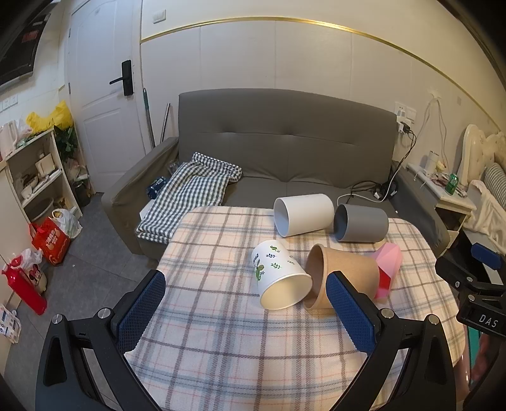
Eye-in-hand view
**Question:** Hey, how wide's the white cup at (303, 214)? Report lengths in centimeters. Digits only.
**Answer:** 6.9

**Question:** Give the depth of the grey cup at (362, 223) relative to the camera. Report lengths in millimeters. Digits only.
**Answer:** 307

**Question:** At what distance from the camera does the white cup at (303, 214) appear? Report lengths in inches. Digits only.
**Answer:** 12.9

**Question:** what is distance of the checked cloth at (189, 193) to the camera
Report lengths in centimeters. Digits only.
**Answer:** 76.9

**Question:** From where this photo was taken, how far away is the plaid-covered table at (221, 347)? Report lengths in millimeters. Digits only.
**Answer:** 202

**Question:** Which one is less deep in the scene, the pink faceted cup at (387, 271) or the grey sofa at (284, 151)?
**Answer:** pink faceted cup

